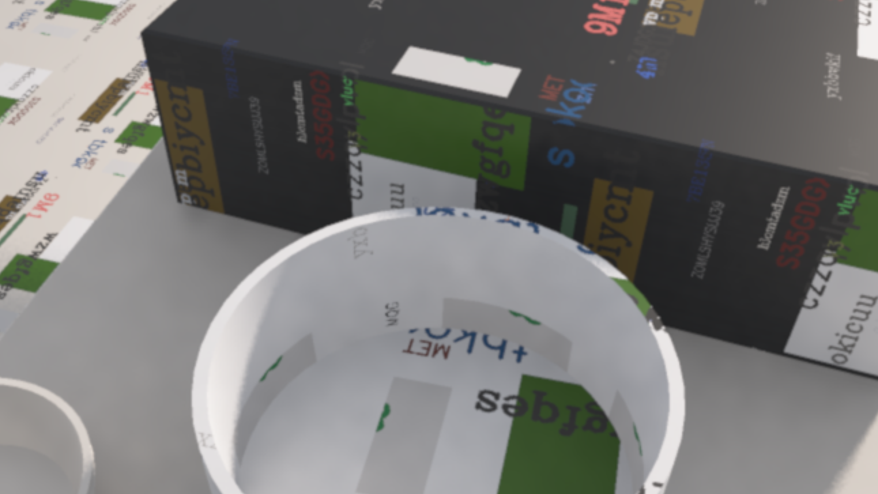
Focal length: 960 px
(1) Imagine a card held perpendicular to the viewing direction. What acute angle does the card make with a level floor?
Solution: roughly 47 degrees
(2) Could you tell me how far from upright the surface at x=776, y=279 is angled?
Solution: roughly 0 degrees
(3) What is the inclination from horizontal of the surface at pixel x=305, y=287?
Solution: roughly 89 degrees
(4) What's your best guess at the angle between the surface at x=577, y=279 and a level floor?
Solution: roughly 90 degrees
